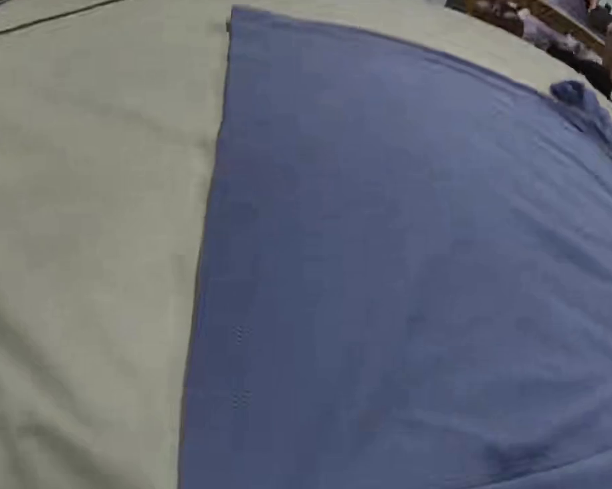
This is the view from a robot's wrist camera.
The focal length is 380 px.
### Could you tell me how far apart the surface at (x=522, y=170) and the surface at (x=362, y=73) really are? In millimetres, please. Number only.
146

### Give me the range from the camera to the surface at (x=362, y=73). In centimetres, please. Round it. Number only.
31

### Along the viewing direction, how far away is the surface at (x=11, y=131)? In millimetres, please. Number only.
182

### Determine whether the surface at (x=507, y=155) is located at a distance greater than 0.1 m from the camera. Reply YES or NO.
YES

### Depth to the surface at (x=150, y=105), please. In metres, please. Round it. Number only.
0.22

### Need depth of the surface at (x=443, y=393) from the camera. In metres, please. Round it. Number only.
0.14

